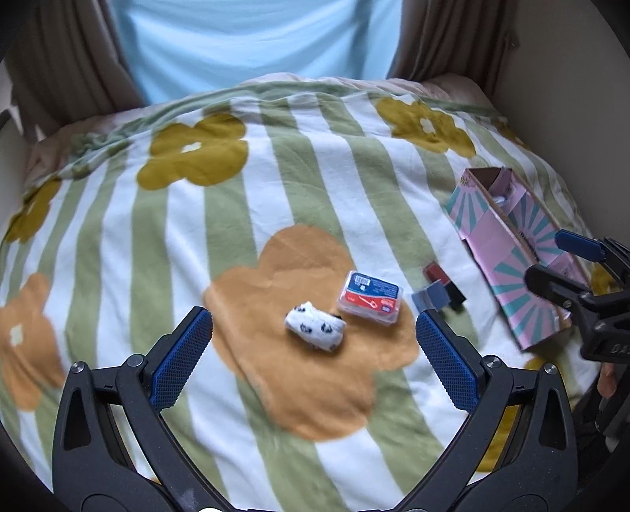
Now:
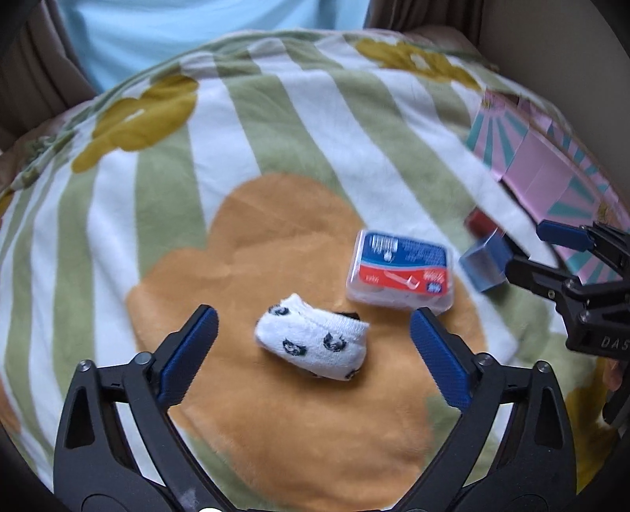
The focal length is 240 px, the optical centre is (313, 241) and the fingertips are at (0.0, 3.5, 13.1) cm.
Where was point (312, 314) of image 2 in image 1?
[317, 313]
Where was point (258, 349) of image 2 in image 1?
[284, 329]
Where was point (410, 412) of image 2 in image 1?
[363, 377]
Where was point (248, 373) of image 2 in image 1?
[276, 342]
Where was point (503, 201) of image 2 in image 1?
[461, 256]
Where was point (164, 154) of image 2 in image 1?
[225, 194]
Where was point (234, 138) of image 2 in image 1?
[276, 192]
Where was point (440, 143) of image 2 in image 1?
[423, 208]
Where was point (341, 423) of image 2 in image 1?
[324, 375]
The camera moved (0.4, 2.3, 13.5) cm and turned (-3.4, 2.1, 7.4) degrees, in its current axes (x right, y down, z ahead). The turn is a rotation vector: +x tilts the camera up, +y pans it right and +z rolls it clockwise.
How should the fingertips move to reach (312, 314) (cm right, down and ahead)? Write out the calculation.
Match in image 1: (317, 313)
Lens distortion: too large to triangulate
Depth: about 13.8 cm
Right of the camera = (x - centre x) * depth / focal length = (312 - 313) * 13.8 / 240 = -0.1 cm
Down from the camera = (y - centre y) * depth / focal length = (314 - 241) * 13.8 / 240 = 4.2 cm
Offset = (right, down, depth) - fingertips = (-0.1, 4.2, 13.8) - (0.0, 3.5, 13.1) = (-0.1, 0.7, 0.7) cm
Between the fingers? maybe
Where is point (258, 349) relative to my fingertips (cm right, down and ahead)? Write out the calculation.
Match in image 1: (284, 329)
Lens distortion: small
With the camera's turn undone = (284, 329) rotated by (3.4, -2.1, -7.4) degrees = (286, 317)
Disparity in y = 317 - 349 = -32 px
Pixels from centre = 317 - 241 = 76 px
Depth = (focal length * move down - pixels from centre * move ahead) / disparity = (240 * 2.3 - 76 * 13.5) / (-32) = (552 - 1026) / (-32) = -474 / (-32) = 14.8 cm
Right of the camera: about -3.8 cm
Down from the camera: about 7.4 cm
Offset = (right, down, depth) - fingertips = (-3.8, 7.4, 14.8) - (0.0, 3.5, 13.1) = (-3.8, 3.9, 1.7) cm
Between the fingers? no
